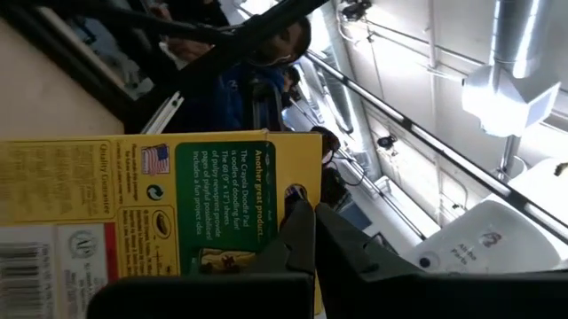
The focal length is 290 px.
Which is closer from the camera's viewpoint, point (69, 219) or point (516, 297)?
point (516, 297)

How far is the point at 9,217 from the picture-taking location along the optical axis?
10.9 cm

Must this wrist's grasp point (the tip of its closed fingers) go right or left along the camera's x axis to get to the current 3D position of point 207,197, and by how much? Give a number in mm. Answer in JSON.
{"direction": "left", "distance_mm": 40}

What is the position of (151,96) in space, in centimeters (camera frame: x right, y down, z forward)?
(-23.3, -11.4, 49.3)

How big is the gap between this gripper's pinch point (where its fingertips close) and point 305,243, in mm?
38

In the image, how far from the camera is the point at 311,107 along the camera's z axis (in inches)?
166.01

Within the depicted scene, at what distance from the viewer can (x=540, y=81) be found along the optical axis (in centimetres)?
165.2

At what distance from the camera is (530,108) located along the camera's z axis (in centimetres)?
166.2

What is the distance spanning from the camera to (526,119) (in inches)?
66.40

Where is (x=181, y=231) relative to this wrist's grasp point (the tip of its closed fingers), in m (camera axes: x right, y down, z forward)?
(-0.051, 0.008, 0.002)

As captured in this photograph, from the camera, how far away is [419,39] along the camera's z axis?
2789 mm

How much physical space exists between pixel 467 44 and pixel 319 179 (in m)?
2.874

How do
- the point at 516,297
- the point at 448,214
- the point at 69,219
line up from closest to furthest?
the point at 516,297
the point at 69,219
the point at 448,214

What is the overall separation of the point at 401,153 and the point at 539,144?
5.751 ft

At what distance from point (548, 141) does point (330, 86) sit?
8.216 ft

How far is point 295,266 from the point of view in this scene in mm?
61

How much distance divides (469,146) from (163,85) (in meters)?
3.182

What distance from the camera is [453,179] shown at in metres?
3.341

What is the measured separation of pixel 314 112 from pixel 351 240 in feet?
13.948

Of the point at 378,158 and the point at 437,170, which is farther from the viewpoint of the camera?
the point at 378,158

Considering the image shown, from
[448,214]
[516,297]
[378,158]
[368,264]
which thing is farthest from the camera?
[378,158]

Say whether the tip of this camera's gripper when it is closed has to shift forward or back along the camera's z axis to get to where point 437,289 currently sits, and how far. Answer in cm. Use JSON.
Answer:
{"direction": "back", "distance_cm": 7.5}

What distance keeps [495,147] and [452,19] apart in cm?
121.7

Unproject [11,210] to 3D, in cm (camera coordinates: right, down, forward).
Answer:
(-10.6, 1.8, 10.9)

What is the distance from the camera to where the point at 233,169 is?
0.109 meters

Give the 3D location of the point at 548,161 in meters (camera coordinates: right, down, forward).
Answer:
(2.032, -0.005, 2.208)

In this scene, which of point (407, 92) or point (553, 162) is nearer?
point (553, 162)
